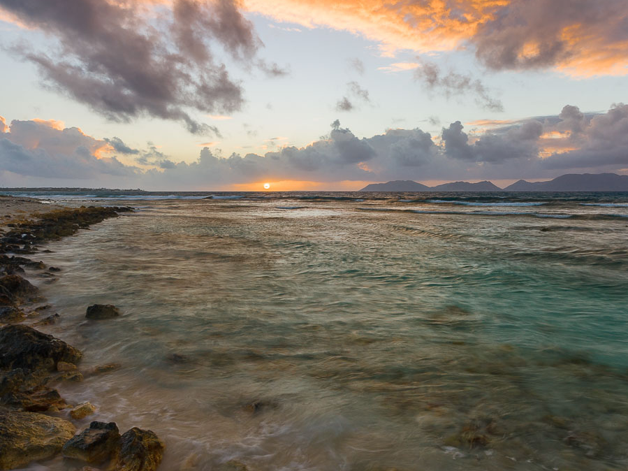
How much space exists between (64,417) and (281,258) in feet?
39.2

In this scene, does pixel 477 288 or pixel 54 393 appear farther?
pixel 477 288

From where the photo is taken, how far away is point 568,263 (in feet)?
48.6

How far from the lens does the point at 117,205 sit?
69.3 m

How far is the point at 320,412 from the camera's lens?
17.2 ft

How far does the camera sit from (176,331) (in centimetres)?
830

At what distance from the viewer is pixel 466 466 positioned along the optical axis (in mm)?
4080

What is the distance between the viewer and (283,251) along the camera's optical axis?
18.6 m

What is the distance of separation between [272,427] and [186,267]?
35.6 ft

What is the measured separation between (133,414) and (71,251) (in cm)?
1603

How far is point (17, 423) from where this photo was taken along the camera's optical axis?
4542mm

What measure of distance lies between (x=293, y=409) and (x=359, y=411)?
841 millimetres

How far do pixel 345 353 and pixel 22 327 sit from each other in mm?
4906

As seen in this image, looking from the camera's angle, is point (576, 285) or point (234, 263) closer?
point (576, 285)

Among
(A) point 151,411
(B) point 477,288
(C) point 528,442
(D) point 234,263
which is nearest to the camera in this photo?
(C) point 528,442

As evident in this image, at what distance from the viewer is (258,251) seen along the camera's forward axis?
18.7 meters

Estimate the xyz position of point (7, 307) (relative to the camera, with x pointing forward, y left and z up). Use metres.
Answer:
(9.07, 6.12, -1.46)

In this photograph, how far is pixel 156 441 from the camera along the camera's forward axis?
4.39 m

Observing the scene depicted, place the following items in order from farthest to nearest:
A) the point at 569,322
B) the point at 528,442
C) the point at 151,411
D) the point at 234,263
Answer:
the point at 234,263
the point at 569,322
the point at 151,411
the point at 528,442

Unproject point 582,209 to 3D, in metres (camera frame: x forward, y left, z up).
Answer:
(48.99, -34.80, 3.21)

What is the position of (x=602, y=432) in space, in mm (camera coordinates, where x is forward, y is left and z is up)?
(4538, -3425, -2334)

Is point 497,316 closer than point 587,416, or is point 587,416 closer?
point 587,416

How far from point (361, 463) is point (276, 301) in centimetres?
637
